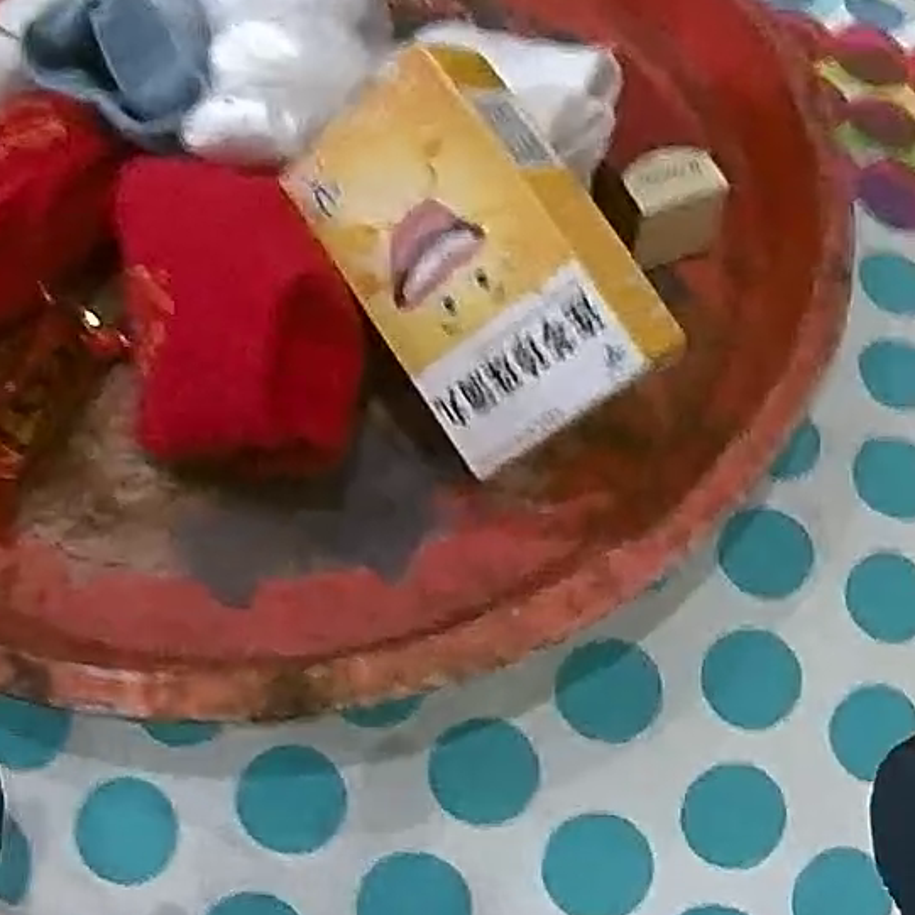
Which way the yellow carton seen at (511, 305) moves to reach the round red tray seen at (146, 594), left or right in the image: left.
For the yellow carton seen at (511, 305) versus the round red tray seen at (146, 594) in the camera frame, the vertical direction is up.
